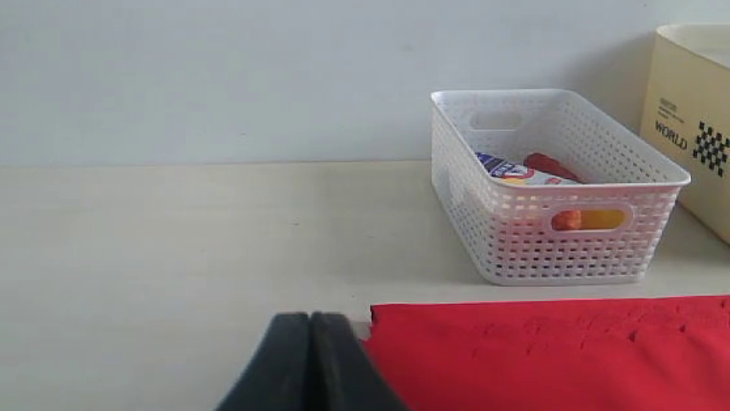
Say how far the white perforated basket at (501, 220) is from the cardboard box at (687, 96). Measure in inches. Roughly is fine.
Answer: 10 in
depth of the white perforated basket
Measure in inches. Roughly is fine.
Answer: 18 in
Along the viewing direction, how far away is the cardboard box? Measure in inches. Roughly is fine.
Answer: 23 in
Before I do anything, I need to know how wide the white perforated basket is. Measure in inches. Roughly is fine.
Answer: 8 in
